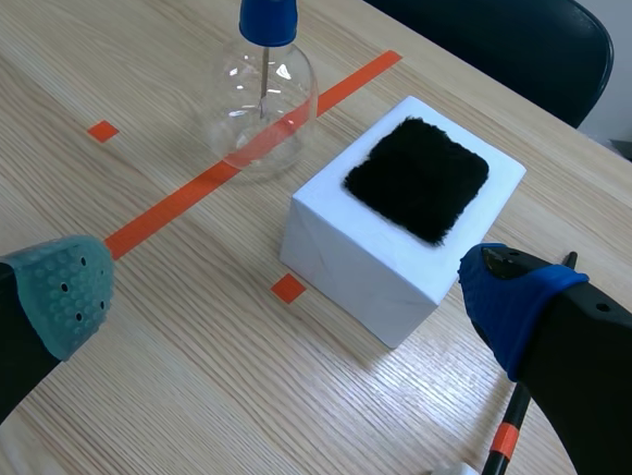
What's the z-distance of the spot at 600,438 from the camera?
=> approximately 6.9 centimetres
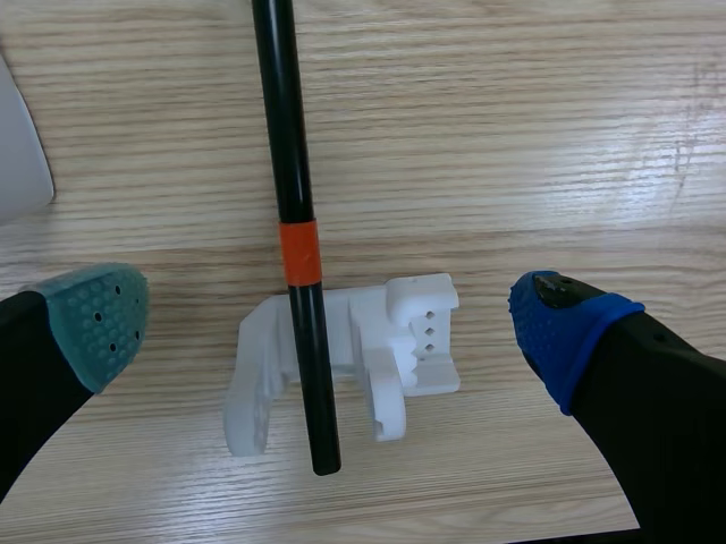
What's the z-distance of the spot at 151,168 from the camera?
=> approximately 15.9 centimetres
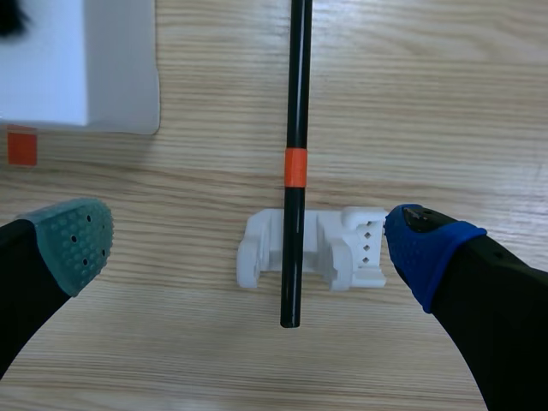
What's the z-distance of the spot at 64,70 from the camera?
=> approximately 13.0 centimetres
